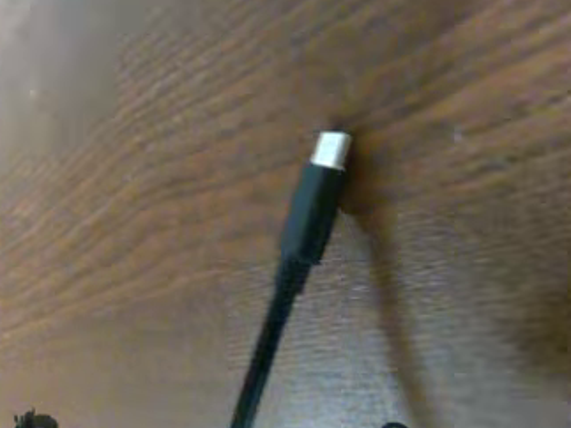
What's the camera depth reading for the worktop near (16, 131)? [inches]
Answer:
roughly 8.7 inches
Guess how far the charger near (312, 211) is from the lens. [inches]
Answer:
roughly 4.4 inches
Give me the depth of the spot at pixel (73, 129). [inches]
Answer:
roughly 7.4 inches
